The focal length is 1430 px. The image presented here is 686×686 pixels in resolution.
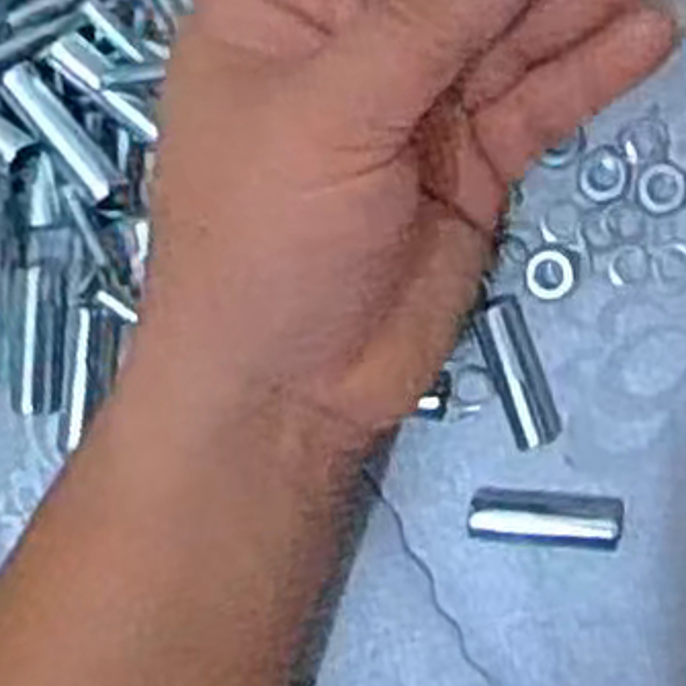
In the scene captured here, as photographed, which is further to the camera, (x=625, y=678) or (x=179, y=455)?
(x=625, y=678)

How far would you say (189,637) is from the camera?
1.037ft

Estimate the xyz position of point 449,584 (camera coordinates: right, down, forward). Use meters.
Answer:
(0.028, 0.064, 0.373)

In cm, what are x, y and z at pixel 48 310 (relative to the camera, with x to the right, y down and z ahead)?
(-7.7, -0.8, 39.2)

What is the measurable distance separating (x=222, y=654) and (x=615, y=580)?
0.107 meters

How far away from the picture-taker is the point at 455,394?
14.79 inches

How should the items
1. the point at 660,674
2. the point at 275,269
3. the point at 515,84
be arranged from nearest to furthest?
the point at 275,269 → the point at 515,84 → the point at 660,674

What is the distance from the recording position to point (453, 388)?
14.78 inches

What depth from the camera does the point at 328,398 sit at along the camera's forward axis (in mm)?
309

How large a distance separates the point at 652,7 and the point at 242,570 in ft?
0.502

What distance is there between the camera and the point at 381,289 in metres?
0.304

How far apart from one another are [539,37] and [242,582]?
5.41 inches

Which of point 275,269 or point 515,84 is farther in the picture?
point 515,84

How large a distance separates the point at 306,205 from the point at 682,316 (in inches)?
4.95

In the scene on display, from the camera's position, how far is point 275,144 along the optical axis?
0.282 m

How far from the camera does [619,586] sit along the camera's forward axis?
1.198 ft

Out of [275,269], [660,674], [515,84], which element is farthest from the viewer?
[660,674]

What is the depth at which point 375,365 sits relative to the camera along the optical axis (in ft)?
1.026

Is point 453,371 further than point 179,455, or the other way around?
point 453,371

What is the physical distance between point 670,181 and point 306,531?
13.2cm

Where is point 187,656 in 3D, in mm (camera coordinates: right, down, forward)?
(-34, 69, 318)

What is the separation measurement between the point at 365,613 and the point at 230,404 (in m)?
0.106

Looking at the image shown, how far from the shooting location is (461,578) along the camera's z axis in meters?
0.373
